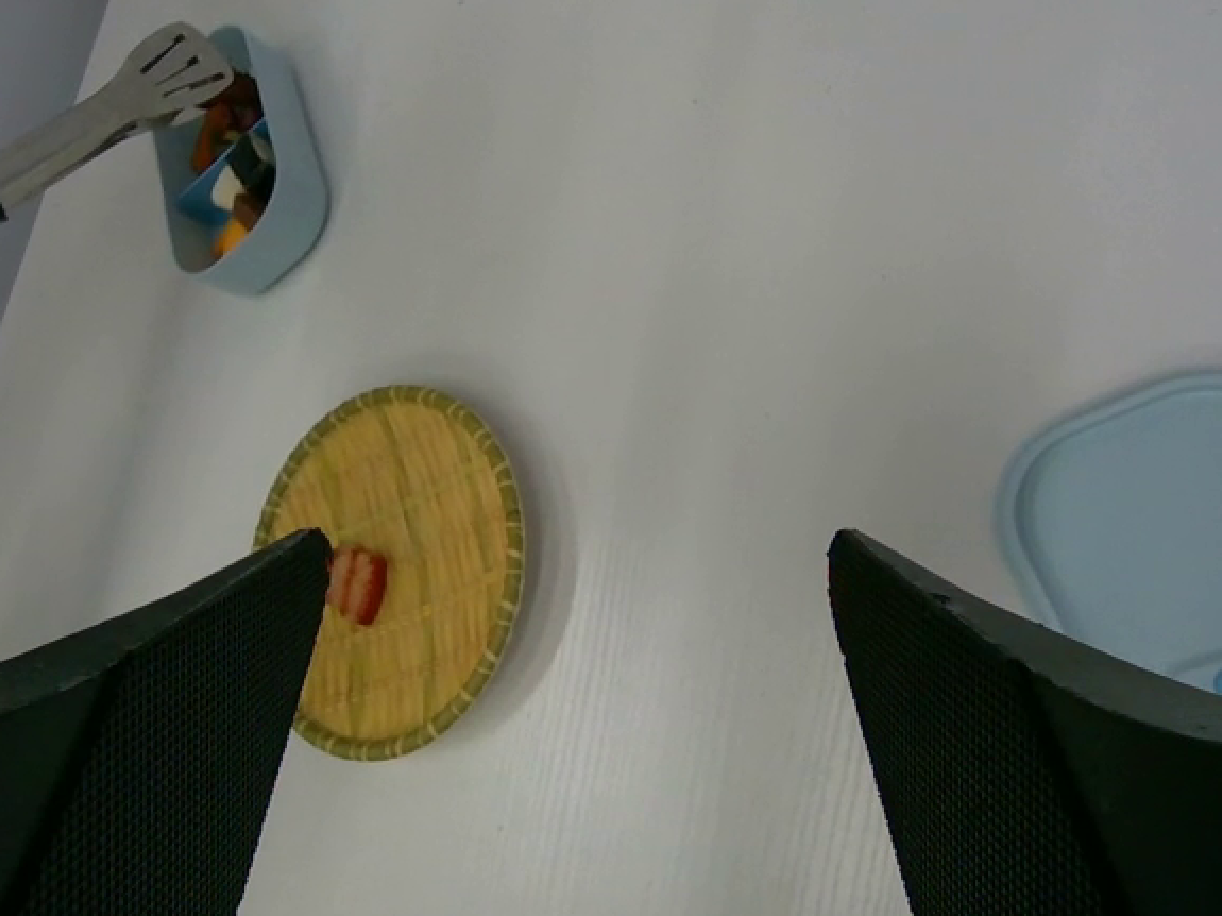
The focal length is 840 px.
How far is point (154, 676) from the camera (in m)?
0.090
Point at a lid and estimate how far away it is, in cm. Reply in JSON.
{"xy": [1157, 517], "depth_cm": 26.2}
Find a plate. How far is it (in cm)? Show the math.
Position in the image: (434, 528)
Opposite edges: (359, 397), (435, 739)
Span in the image = sqrt((435 - 359)^2 + (739 - 397)^2) = 350 px
True span: about 17.5 cm
Distance = focal length * true span / span in the image = 840 * 17.5 / 350 = 42.0 cm
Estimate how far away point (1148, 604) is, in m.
0.258
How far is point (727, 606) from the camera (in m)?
0.329
